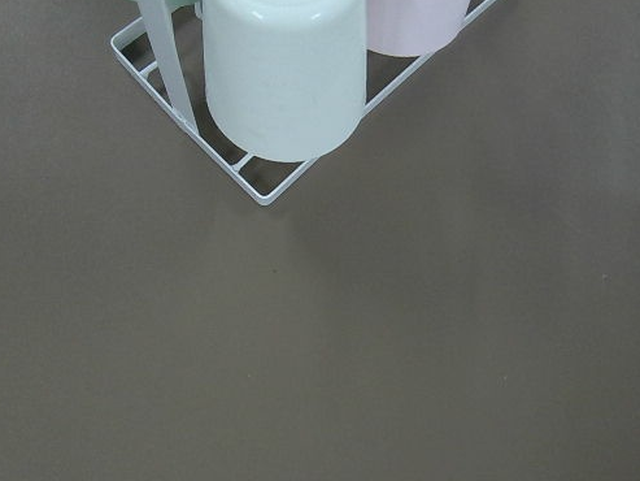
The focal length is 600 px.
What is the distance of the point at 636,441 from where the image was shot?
34.4 centimetres

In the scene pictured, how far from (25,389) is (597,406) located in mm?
321

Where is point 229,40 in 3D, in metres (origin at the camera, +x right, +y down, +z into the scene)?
(-0.033, -0.072, 0.224)

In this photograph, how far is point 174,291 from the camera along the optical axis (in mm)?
340

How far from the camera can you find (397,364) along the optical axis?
0.34 metres

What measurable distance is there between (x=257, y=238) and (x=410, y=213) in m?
0.09

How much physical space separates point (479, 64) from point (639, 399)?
0.754 feet

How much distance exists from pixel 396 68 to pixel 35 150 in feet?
0.72

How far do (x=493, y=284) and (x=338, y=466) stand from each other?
13.9 cm

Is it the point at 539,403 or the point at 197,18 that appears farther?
the point at 197,18

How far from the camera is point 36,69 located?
1.191 ft

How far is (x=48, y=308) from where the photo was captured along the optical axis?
1.089ft

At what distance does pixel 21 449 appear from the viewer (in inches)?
12.35

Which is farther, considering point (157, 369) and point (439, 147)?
point (439, 147)

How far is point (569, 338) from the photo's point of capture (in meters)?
0.35

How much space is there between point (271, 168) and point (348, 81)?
121mm

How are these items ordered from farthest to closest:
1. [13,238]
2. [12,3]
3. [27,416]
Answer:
1. [12,3]
2. [13,238]
3. [27,416]

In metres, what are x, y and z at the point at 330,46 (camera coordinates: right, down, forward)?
(0.004, -0.071, 0.224)

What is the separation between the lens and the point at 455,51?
0.39 metres

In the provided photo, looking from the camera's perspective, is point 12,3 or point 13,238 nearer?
point 13,238

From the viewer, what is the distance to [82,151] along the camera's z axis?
0.35 metres

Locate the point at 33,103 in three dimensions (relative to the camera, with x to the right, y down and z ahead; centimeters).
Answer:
(-16.5, -7.9, 35.8)

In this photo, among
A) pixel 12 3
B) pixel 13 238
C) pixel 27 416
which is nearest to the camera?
pixel 27 416
